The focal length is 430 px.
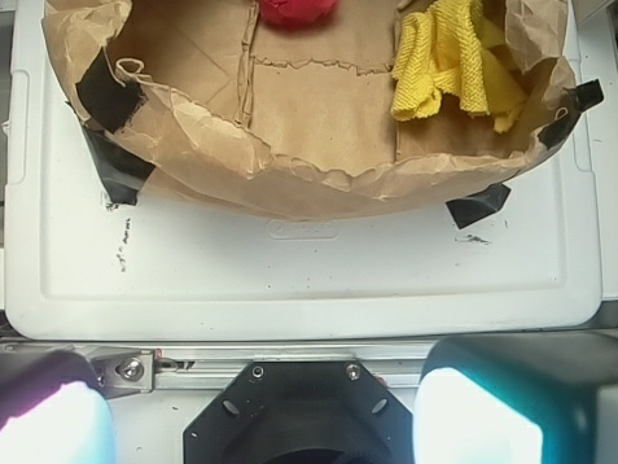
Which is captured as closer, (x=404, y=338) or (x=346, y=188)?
(x=346, y=188)

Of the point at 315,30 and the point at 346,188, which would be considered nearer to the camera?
the point at 346,188

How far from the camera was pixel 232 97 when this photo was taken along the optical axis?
289mm

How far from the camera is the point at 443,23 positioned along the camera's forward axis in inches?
10.41

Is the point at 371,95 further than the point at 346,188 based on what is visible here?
Yes

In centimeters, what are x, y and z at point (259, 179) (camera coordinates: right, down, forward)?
(-1.9, -2.1, 16.7)

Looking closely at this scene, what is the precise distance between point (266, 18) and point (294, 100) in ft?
0.195

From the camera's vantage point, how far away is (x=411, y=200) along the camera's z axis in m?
0.178

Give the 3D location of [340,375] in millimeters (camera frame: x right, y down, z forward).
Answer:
(20, 89, 269)

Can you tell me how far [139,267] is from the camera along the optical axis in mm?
279

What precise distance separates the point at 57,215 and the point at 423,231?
0.831 feet

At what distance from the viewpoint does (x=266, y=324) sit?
283 mm

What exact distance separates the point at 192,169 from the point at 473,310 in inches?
8.55

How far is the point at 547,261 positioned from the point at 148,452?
0.303 meters

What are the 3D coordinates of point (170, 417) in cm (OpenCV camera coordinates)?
(-9.1, 12.5, 27.5)

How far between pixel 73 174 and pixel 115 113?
142 mm

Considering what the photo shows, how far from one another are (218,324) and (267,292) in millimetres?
39

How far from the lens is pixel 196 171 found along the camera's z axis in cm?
17.5

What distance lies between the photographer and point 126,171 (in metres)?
0.198

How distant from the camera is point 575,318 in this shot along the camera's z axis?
31.0 centimetres

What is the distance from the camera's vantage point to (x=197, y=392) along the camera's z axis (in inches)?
10.96
